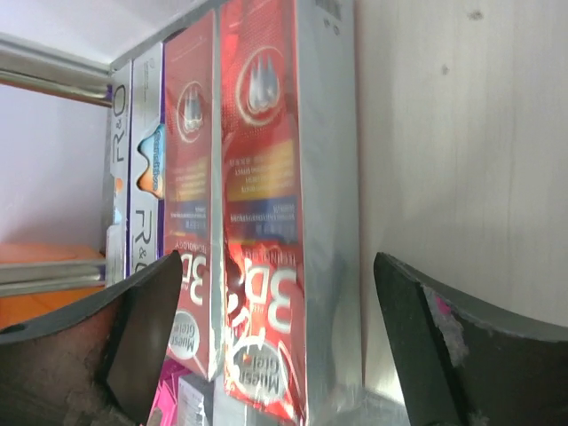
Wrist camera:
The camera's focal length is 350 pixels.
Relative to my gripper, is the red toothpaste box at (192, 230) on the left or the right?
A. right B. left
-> B
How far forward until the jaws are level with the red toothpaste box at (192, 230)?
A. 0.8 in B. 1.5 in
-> B
